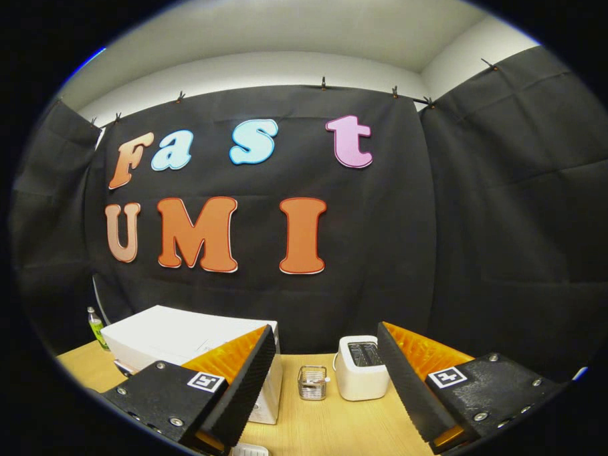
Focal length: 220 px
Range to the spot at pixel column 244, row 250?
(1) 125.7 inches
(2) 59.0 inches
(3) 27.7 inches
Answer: (3)
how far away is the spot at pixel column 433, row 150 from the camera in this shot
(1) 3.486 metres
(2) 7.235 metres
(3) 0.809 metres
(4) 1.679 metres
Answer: (3)
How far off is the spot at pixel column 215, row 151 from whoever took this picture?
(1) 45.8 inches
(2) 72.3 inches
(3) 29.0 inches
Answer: (3)
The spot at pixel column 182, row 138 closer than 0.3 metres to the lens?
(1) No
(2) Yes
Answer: (1)
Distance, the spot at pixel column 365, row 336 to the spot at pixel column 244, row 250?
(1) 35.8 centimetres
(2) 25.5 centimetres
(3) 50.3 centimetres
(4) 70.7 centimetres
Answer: (3)
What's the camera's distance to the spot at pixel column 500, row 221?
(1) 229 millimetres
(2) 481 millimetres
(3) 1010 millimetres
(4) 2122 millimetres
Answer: (2)
